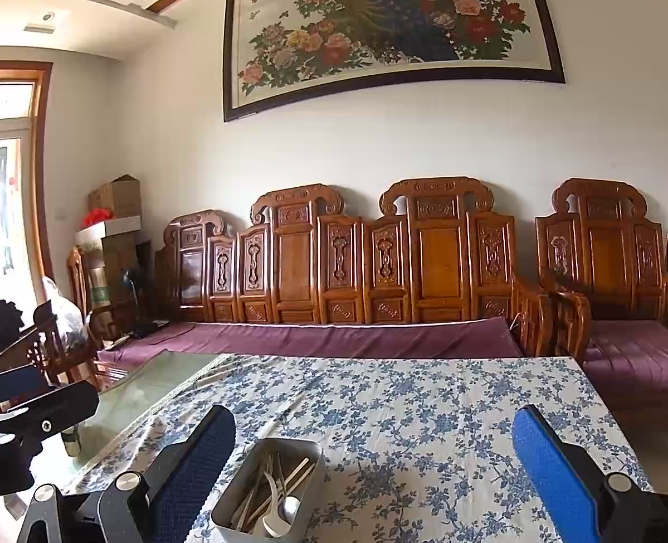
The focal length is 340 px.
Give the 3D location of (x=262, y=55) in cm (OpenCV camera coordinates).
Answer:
(-44.2, -124.8, 166.6)

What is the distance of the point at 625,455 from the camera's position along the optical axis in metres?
0.360

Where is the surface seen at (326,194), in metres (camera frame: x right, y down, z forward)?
(-0.040, -0.376, 1.658)

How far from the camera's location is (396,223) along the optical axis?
1.557 metres

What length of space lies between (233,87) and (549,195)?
1.786m

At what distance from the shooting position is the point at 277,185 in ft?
5.868

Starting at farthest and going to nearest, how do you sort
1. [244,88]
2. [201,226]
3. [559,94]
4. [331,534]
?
[201,226] > [244,88] > [559,94] > [331,534]

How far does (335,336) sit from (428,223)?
0.651m

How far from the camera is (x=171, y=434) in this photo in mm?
641

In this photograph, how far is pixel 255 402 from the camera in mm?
757

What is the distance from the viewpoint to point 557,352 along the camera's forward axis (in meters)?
0.977

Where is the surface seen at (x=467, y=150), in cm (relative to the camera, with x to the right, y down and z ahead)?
(59.8, -57.6, 144.0)

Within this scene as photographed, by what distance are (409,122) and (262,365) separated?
49.50 inches

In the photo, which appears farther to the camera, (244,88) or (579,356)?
(244,88)

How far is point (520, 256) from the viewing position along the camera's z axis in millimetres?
1421

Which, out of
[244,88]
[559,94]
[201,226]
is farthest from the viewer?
[201,226]

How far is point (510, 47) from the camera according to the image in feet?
4.082

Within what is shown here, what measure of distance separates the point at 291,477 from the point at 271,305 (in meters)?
1.321

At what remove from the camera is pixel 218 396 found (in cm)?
80.5

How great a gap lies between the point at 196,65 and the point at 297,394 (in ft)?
7.045

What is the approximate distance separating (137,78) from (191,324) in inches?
77.39

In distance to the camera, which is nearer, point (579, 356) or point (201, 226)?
point (579, 356)
